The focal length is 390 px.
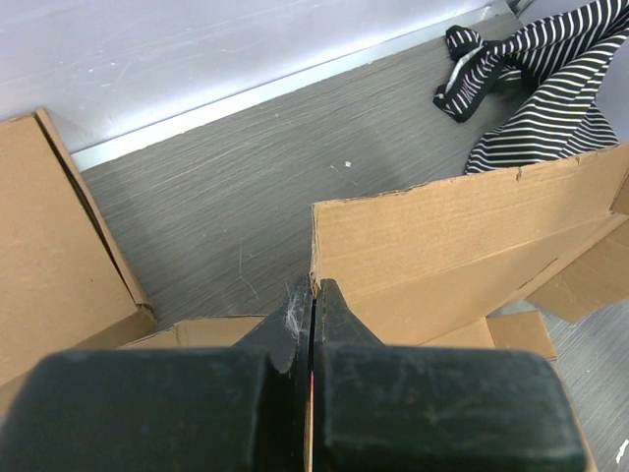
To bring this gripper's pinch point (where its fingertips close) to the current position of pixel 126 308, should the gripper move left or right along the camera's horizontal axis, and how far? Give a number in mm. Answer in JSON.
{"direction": "left", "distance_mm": 138}

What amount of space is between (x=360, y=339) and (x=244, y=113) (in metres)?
0.38

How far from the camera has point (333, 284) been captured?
0.14 meters

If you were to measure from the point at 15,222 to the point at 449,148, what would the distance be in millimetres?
453

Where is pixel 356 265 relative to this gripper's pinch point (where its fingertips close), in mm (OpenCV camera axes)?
(23, -3, 42)

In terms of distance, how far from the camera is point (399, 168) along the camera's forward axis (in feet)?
1.50

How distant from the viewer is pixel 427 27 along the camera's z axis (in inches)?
20.96

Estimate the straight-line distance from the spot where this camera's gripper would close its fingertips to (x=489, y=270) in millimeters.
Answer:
176

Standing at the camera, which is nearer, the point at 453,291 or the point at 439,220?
the point at 439,220

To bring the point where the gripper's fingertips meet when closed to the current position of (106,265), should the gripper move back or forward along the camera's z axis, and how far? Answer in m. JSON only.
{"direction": "forward", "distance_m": 0.139}

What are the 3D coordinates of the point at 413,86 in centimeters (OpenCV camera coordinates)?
(12.7, -19.6, 49.5)

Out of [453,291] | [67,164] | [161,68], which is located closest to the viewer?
[453,291]

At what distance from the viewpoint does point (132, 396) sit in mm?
33

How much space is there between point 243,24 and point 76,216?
0.22 m

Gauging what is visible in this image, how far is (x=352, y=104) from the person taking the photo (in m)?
0.46

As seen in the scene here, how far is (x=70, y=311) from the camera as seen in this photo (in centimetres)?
27.4

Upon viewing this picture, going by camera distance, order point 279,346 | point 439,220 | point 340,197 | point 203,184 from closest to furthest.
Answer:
point 279,346, point 439,220, point 203,184, point 340,197

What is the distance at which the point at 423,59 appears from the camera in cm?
51.2

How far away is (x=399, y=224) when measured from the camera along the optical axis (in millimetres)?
190

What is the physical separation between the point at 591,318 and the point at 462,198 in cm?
40.6

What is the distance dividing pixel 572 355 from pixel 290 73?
47.7 cm

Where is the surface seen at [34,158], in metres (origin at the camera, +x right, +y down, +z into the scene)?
(-0.216, -0.061, 0.293)

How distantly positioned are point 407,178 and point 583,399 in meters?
0.33

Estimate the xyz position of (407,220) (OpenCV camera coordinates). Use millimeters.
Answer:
(46, -8, 191)

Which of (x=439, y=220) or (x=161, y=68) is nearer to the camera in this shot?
(x=439, y=220)

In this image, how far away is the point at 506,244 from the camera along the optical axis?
24.4cm

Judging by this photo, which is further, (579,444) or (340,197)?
(340,197)
